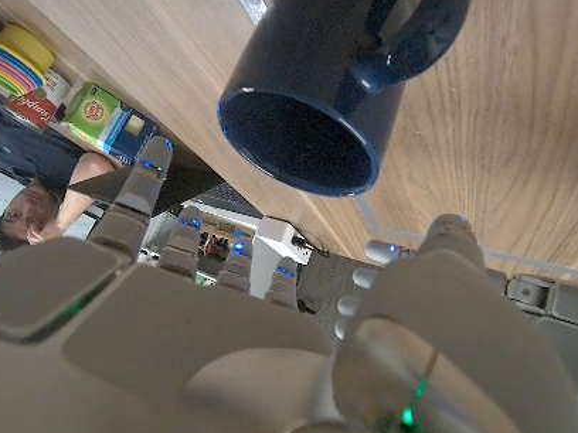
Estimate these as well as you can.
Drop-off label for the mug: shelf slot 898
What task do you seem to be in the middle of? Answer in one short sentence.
I seem to be reaching for a dark blue mug by the table.

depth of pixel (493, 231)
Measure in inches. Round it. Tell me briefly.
Maybe 14 in.

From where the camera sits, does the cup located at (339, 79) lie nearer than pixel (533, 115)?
Yes.

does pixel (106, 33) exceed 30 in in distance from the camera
No.

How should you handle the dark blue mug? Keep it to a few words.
Grip gently, by handle or body.

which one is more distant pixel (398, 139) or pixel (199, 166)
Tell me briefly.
Probably pixel (199, 166).

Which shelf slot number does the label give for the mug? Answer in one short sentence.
The label says the mug goes in shelf slot 898.

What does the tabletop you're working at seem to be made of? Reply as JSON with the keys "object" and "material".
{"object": "tabletop", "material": "wood or wood-look laminate"}

